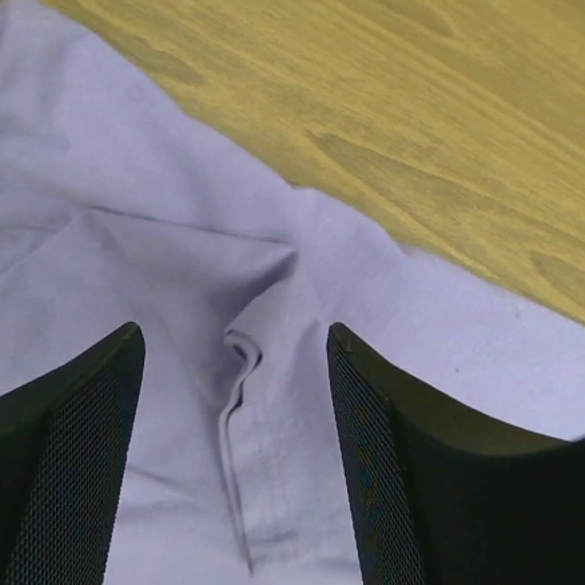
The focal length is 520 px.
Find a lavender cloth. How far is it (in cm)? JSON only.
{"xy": [80, 210], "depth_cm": 20.9}
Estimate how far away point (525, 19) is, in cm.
24.0
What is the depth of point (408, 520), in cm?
7.2
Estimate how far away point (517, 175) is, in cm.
24.4
